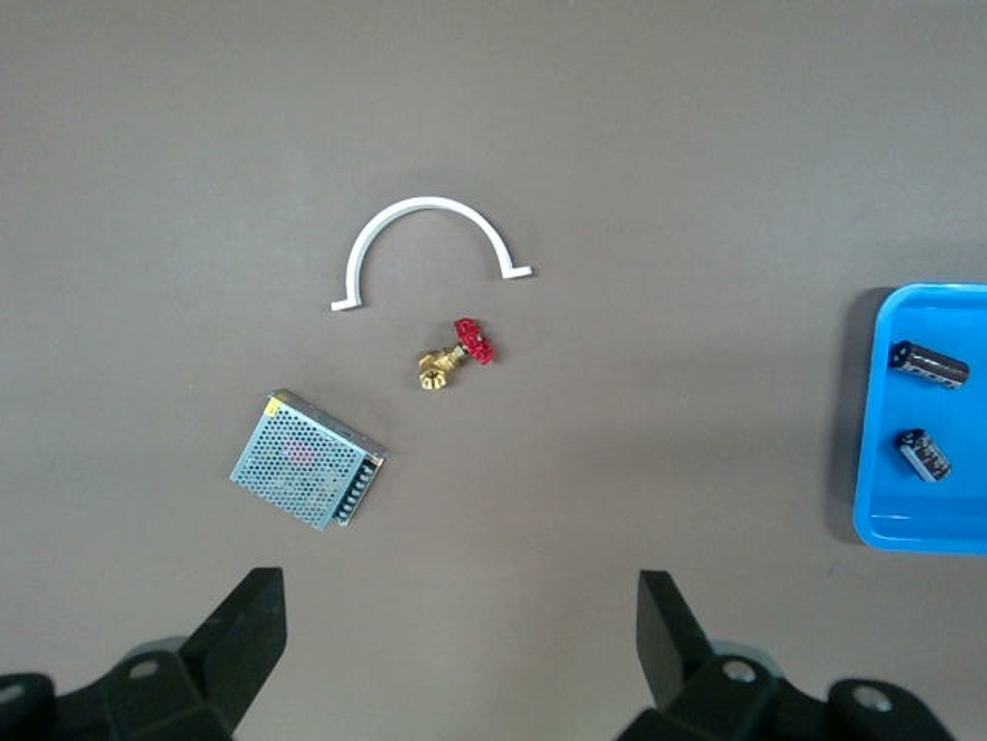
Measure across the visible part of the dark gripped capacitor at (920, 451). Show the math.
Real size ≈ 5.5 cm
Opposite edges: (905, 432), (941, 478)
Size in pixels = √((941 − 905)² + (478 − 432)²) = 58 px
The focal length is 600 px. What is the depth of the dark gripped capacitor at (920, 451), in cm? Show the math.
Distance = focal length × real size ÷ size in pixels = 600 × 5.5 ÷ 58 = 56.9 cm
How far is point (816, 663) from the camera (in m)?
0.644
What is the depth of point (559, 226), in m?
0.593
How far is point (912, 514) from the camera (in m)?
0.613
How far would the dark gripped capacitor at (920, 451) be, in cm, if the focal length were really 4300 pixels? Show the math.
Distance = focal length × real size ÷ size in pixels = 4300 × 5.5 ÷ 58 = 407.8 cm
